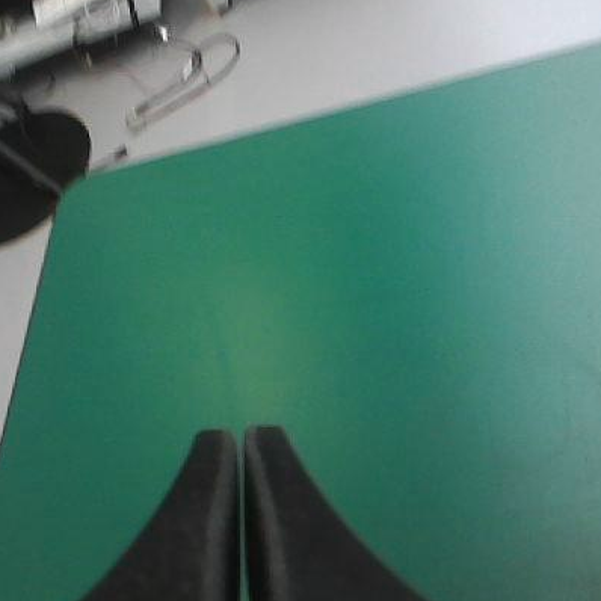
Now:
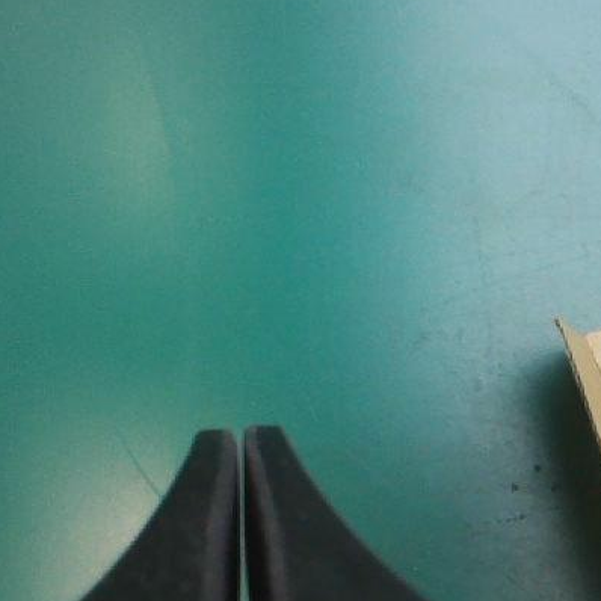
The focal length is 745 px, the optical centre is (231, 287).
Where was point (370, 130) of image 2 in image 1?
[400, 396]
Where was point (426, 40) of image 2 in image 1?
[447, 317]
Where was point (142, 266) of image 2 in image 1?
hidden
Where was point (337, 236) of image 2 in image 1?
[372, 496]
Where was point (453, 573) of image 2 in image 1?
out of view
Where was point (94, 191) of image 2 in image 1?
[160, 449]
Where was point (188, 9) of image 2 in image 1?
[245, 292]
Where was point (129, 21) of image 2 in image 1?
[197, 303]
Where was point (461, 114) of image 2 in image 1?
[481, 382]
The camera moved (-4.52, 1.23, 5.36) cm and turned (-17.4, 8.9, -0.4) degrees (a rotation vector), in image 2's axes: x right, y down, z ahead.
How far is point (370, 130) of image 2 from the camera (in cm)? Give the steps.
Same point in image 1: (400, 396)
Lens distortion: small
Corrected for the turn = (400, 396) rotated by (17.4, -8.9, 0.4) degrees = (281, 168)
Parallax in x = 281 - 370 = -89 px
Pixels from centre = 281 - 231 = 50 px
Depth = (focal length * move right - pixels from centre * move ahead) / parallax = (745 * (-4.52) - 50 * 5.36) / (-89) = (-3367.4 - 268) / (-89) = -3635.4 / (-89) = 40.8 cm
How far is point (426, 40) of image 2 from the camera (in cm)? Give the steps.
Same point in image 1: (447, 317)
Lens distortion: small
Corrected for the turn = (447, 317) rotated by (17.4, -8.9, 0.4) degrees = (331, 90)
Parallax in x = 331 - 426 = -95 px
Pixels from centre = 331 - 231 = 100 px
Depth = (focal length * move right - pixels from centre * move ahead) / parallax = (745 * (-4.52) - 100 * 5.36) / (-95) = (-3367.4 - 536) / (-95) = -3903.4 / (-95) = 41.1 cm
